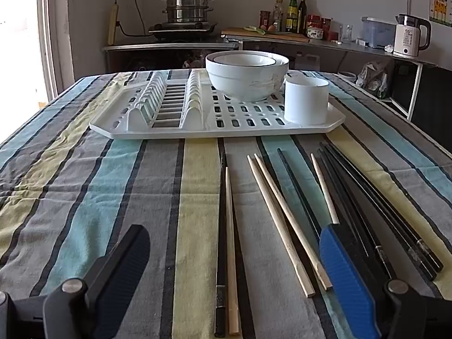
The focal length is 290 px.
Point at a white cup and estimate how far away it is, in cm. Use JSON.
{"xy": [306, 99], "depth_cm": 39.6}
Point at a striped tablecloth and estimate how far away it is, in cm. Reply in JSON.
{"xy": [61, 205], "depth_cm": 24.9}
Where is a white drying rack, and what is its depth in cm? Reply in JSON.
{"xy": [126, 124], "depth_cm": 40.1}
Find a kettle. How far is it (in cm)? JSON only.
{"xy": [411, 33], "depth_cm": 119.1}
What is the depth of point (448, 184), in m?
0.302
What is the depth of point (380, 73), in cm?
160.5
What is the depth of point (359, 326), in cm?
6.6
